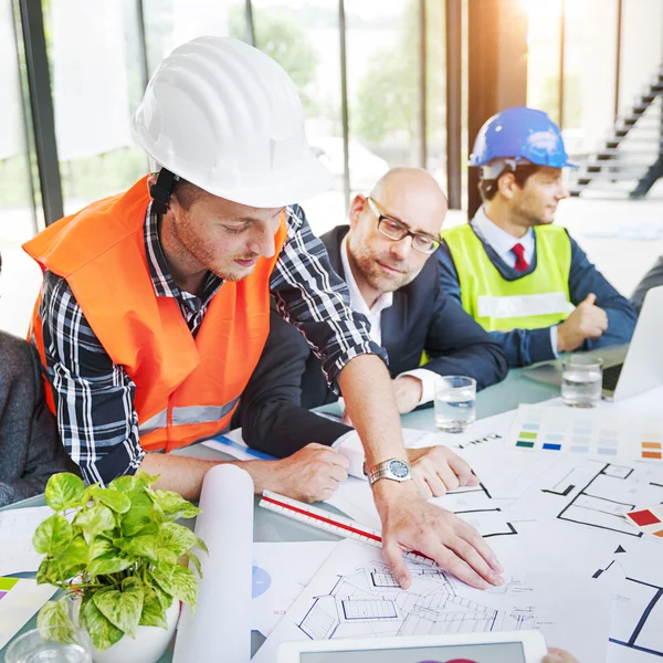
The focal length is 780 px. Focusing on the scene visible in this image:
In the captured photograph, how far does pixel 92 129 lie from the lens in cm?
671

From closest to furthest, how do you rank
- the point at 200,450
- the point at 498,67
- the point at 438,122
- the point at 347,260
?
1. the point at 200,450
2. the point at 347,260
3. the point at 498,67
4. the point at 438,122

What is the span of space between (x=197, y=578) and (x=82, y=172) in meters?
9.50

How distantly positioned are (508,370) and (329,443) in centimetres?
79

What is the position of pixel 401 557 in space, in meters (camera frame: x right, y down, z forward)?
(0.10, 0.32, 1.12)

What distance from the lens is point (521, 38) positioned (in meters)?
3.79

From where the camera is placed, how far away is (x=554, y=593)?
3.40ft

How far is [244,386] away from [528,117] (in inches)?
66.6

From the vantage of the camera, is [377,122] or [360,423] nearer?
[360,423]

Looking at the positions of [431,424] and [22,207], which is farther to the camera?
[22,207]

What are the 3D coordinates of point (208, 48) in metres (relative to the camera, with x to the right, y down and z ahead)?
(-0.21, -0.49, 1.35)

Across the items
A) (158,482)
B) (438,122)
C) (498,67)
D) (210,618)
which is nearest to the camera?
(210,618)

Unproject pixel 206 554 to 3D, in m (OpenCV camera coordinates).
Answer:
(-0.17, 0.30, 1.06)

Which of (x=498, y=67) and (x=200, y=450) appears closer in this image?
(x=200, y=450)

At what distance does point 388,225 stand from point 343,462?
938 mm

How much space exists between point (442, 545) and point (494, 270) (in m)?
1.88

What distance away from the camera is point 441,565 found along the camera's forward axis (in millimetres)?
1105

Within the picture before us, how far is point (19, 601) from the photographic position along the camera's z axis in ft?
3.51

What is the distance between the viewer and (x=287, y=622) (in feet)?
3.28

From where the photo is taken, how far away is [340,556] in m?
1.16

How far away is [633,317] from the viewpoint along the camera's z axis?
8.66 ft

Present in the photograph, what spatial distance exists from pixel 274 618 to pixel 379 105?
12.8m

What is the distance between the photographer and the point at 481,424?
1.71m
